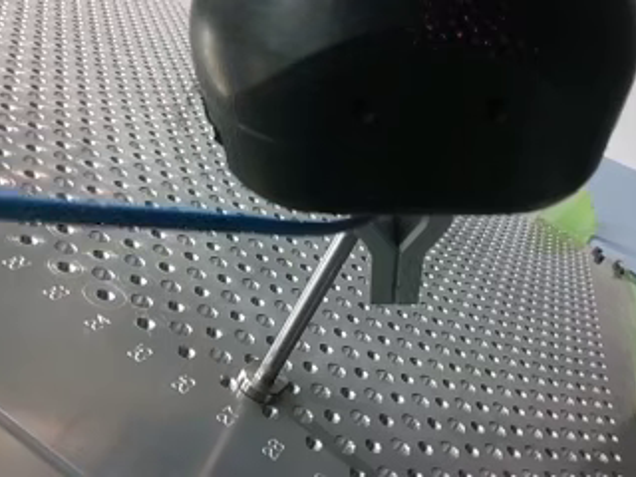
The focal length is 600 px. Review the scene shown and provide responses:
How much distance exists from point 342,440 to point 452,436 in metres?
0.062

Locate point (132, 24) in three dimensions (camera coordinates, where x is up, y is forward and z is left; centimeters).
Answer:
(21.2, 62.1, 18.4)

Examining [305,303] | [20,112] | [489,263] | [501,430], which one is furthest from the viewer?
[489,263]

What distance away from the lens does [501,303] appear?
1.462 feet

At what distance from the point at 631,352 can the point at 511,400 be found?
22.9 cm

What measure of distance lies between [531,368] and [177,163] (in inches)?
10.07

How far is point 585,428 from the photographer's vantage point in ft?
1.103

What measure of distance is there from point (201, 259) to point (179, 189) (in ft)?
0.236

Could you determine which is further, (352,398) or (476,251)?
(476,251)

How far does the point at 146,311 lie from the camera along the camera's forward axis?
24.6cm

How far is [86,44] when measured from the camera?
499 millimetres

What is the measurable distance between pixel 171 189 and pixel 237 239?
0.167 ft

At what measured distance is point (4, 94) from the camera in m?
0.357

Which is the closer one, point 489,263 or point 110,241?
point 110,241

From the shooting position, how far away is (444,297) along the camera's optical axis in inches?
15.93

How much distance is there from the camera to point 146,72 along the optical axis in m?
0.513

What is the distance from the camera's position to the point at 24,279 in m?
0.230

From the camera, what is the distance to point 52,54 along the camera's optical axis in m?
0.446

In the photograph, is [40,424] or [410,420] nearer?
[40,424]

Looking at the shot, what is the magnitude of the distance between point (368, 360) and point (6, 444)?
6.41 inches

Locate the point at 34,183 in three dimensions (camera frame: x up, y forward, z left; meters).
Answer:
(0.025, 0.289, 0.131)

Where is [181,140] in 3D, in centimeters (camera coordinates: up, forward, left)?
(6.7, 42.2, 9.3)

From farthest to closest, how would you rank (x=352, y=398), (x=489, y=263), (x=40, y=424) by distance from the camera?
(x=489, y=263), (x=352, y=398), (x=40, y=424)
